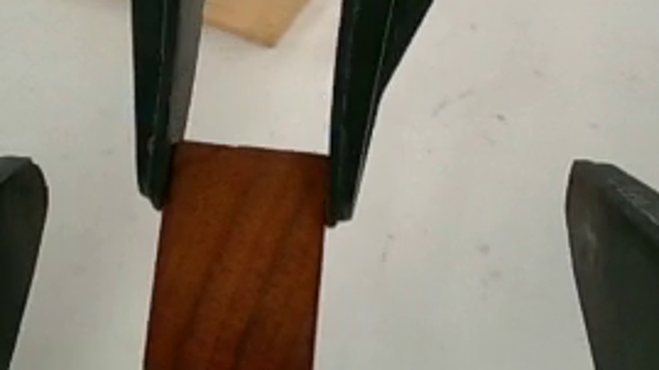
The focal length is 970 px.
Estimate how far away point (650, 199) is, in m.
0.123
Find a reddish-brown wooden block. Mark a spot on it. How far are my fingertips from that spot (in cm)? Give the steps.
Where the fingertips would meet: pixel (299, 184), depth ≈ 14.9 cm
Reddish-brown wooden block: pixel (241, 248), depth ≈ 17.4 cm
Ahead = object depth - fingertip depth = 17.4 - 14.9 = 2.5 cm
Right of the fingertips ≈ -1.1 cm
Down from the fingertips ≈ 1.4 cm
Distance = √(ahead² + right² + down²) = √(2.5² + (-1.1)² + 1.4²) = 3.1 cm
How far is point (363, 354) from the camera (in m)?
0.445
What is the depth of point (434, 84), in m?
0.587
